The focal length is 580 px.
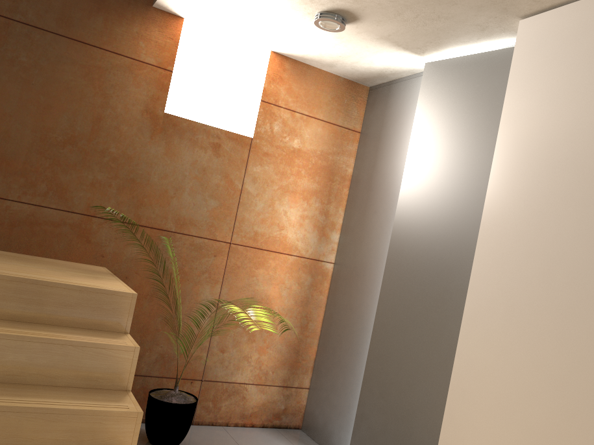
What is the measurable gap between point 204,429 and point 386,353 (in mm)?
1348

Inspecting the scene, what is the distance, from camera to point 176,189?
3.63 meters

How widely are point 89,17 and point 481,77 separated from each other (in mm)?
2237

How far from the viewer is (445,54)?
330 cm

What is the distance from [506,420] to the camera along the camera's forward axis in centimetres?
229

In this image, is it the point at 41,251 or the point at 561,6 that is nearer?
the point at 561,6

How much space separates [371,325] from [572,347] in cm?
161

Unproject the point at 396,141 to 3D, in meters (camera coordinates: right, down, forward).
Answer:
(0.65, -0.53, 3.77)

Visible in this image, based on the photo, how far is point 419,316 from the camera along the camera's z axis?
3.10 metres

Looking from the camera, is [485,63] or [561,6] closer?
[561,6]

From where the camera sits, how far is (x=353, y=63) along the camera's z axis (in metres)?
3.79

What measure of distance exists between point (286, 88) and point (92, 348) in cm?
230

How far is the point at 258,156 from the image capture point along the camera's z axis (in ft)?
12.7

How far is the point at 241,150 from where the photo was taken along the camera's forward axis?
3.81 meters

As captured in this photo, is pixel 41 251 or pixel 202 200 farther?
pixel 202 200

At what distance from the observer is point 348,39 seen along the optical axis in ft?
11.1

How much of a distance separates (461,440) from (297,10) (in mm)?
2303

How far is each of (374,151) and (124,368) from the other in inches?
91.8

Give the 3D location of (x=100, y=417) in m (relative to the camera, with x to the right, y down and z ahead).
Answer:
(-0.69, 0.69, 2.03)

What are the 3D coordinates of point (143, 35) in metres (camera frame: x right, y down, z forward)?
(-0.93, -1.13, 3.50)

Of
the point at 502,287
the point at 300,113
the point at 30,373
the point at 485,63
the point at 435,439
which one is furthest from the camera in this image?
the point at 300,113

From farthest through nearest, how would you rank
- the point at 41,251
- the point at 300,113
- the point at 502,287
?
the point at 300,113, the point at 41,251, the point at 502,287

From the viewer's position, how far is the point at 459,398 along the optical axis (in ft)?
8.32
